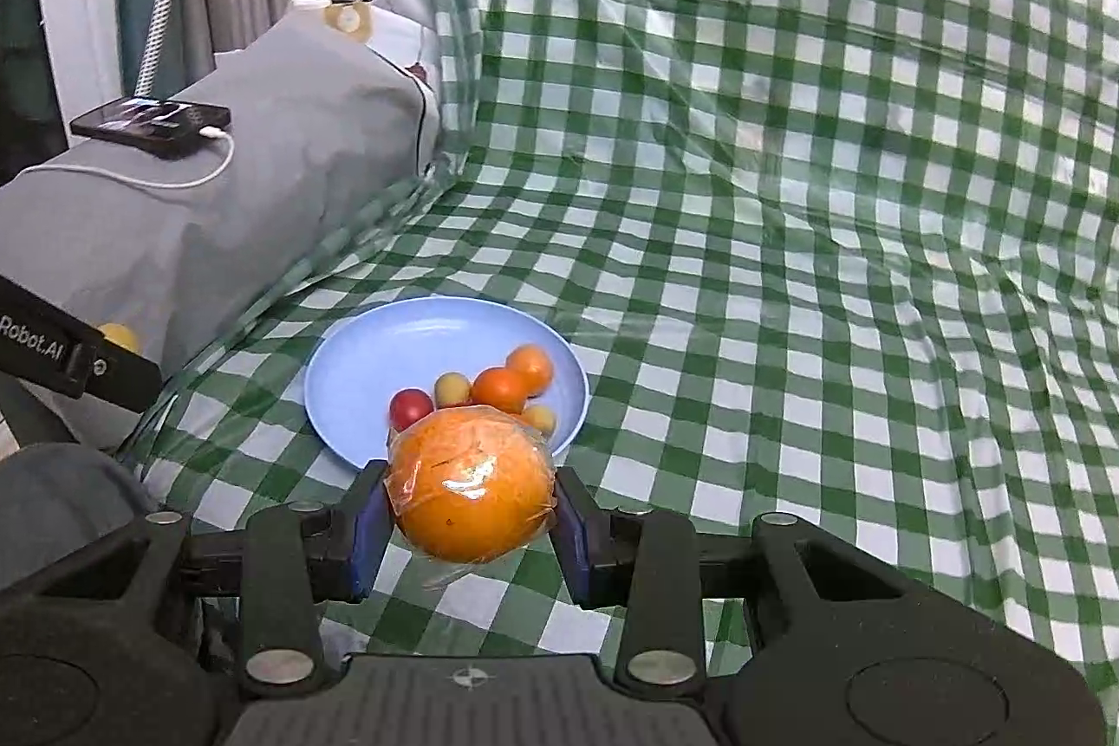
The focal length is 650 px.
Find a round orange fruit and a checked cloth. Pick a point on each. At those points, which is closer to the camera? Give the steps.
Round orange fruit: pixel (470, 483), depth ≈ 11.9 cm
Checked cloth: pixel (822, 154), depth ≈ 65.6 cm
Comparison: 11.9 < 65.6
Closer: round orange fruit
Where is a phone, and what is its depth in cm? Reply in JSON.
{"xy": [166, 127], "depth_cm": 45.9}
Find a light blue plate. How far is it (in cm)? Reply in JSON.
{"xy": [383, 350], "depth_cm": 49.4}
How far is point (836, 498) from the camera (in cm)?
37.9
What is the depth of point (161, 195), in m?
0.428
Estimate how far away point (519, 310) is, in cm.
54.0
